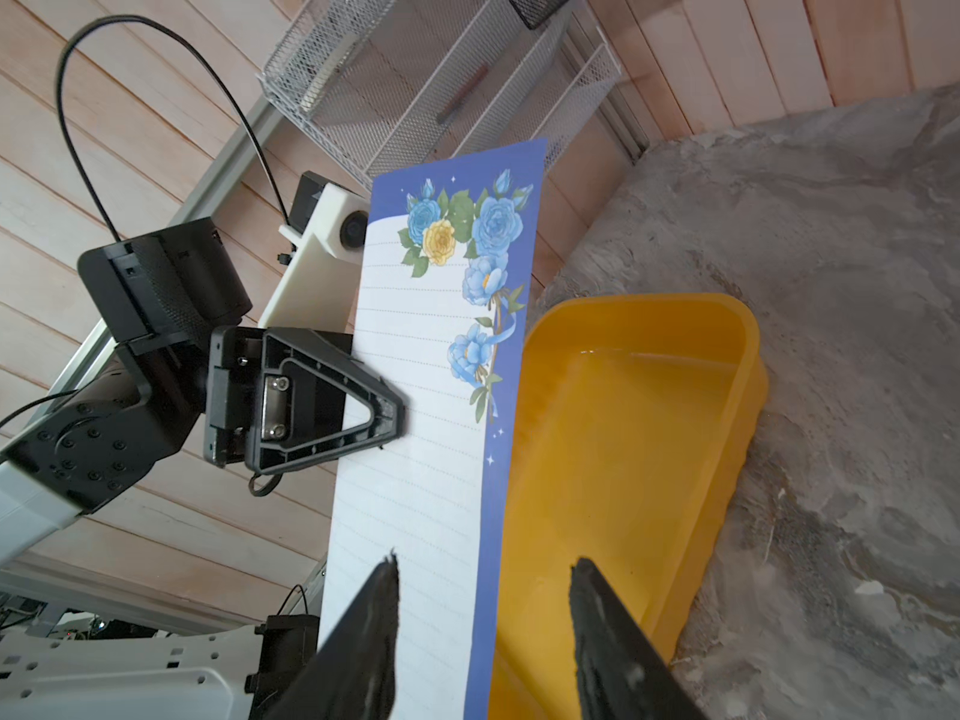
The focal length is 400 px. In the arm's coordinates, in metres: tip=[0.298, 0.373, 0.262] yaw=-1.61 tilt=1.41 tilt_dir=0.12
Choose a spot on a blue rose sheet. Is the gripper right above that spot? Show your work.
Blue rose sheet: at (439, 323)
Spot straight below the gripper: below the image
Gap right in the image ≈ -0.007 m
Gap up in the image ≈ 0.084 m
Image right, in the arm's axes = (cos(yaw), sin(yaw)) = (cos(-1.61), sin(-1.61)) = (-0.039, -0.999)
Image up, in the arm's axes = (-sin(yaw), cos(yaw)) = (0.999, -0.039)
Move = gap right × image right + gap up × image up = -0.007 × (-0.039, -0.999) + 0.084 × (0.999, -0.039) = (0.084, 0.004) m
Goal = tip + move = (0.298, 0.373) + (0.084, 0.004) = (0.382, 0.377) m
Distance to move = √(0.084² + 0.004²) = 0.084 m
Lined up (within 0.02 m)? 0.084 ≥ 0.02, so no
